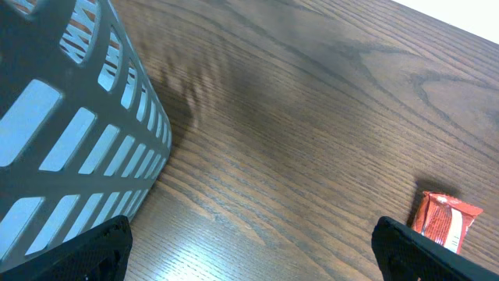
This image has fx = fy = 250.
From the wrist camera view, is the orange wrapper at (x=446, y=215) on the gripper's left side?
no

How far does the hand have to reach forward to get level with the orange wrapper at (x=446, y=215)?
Still 11.7 centimeters.

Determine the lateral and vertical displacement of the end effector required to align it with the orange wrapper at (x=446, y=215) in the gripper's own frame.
You'd move 19.1 centimeters to the right and 10.0 centimeters down.

